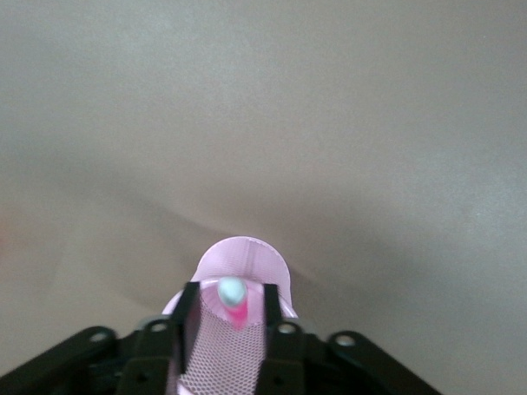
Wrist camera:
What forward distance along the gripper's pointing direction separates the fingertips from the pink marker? 33 millimetres
